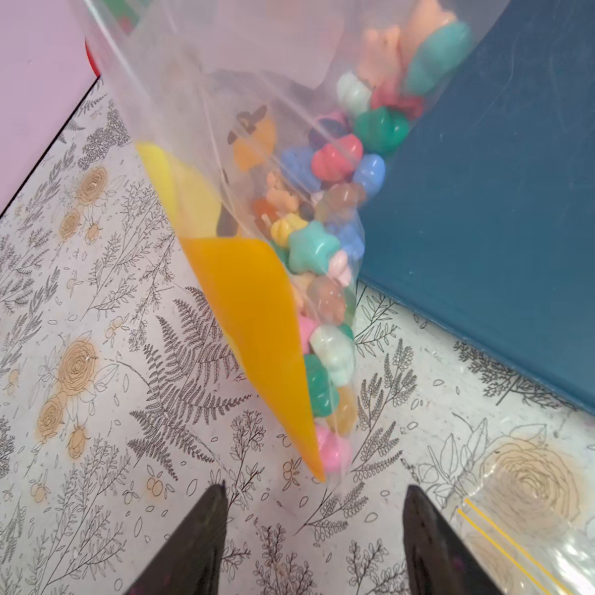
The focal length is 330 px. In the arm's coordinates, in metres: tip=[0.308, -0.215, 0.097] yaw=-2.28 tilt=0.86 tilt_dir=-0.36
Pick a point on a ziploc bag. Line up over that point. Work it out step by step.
Ziploc bag: at (535, 554)
Spot straight below the gripper: (378, 467)
Offset right in the image ≈ 0.064 m
Offset up in the image ≈ -0.029 m
Image right, in the arm's axes = (cos(yaw), sin(yaw)) = (cos(-2.28), sin(-2.28)) = (-0.651, -0.759)
Image up, in the arm's axes = (-sin(yaw), cos(yaw)) = (0.759, -0.651)
Move = offset right × image right + offset up × image up = 0.064 × (-0.651, -0.759) + (-0.029) × (0.759, -0.651) = (-0.064, -0.030) m
Goal = tip + move = (0.308, -0.215) + (-0.064, -0.030) = (0.244, -0.245) m
Length of the move = √((-0.064)² + (-0.030)²) = 0.071 m
Lined up before moving (within 0.02 m)? 0.071 ≥ 0.02, so no
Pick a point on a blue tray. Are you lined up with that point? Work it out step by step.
Blue tray: at (585, 217)
Spot straight below the gripper: (378, 467)
Offset right in the image ≈ 0.107 m
Offset up in the image ≈ 0.107 m
Image right, in the arm's axes = (cos(yaw), sin(yaw)) = (cos(-2.28), sin(-2.28)) = (-0.651, -0.759)
Image up, in the arm's axes = (-sin(yaw), cos(yaw)) = (0.759, -0.651)
Move = offset right × image right + offset up × image up = 0.107 × (-0.651, -0.759) + 0.107 × (0.759, -0.651) = (0.012, -0.151) m
Goal = tip + move = (0.308, -0.215) + (0.012, -0.151) = (0.320, -0.366) m
Length of the move = √(0.012² + (-0.151)²) = 0.151 m
Lined up (within 0.02 m)? 0.151 ≥ 0.02, so no
